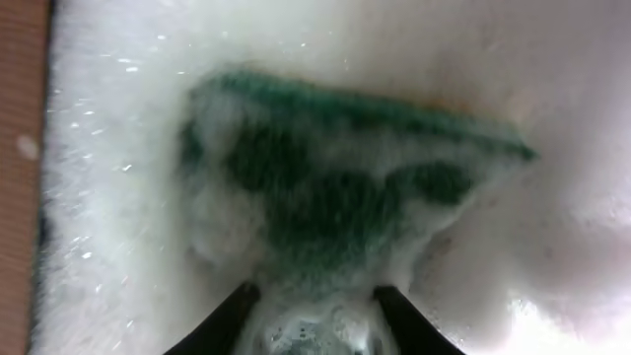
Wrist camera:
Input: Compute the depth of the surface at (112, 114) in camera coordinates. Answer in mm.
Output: 102
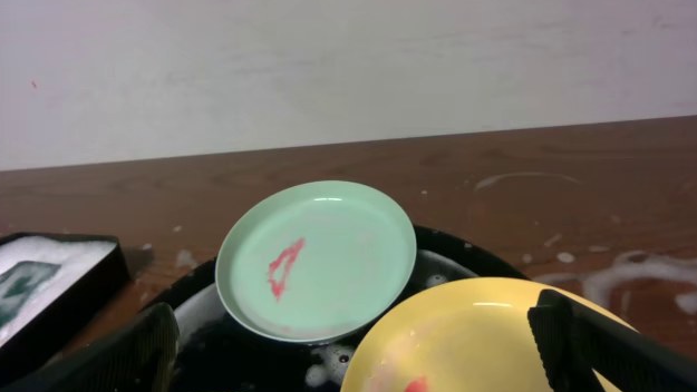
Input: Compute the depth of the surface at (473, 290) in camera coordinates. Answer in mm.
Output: 280
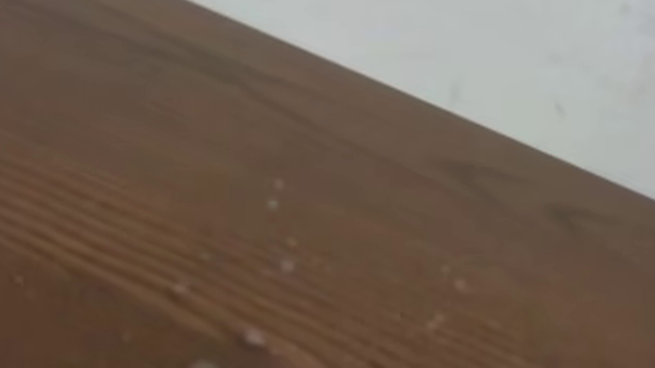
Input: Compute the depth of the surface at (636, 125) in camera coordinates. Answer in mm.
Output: 548
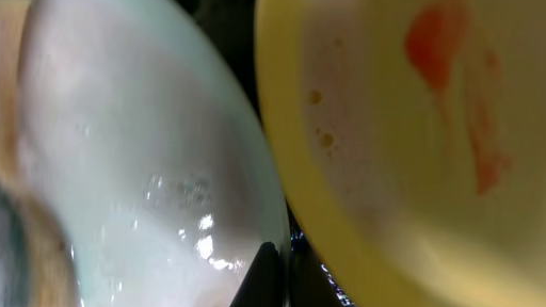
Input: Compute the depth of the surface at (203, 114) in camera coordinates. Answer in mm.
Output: 95
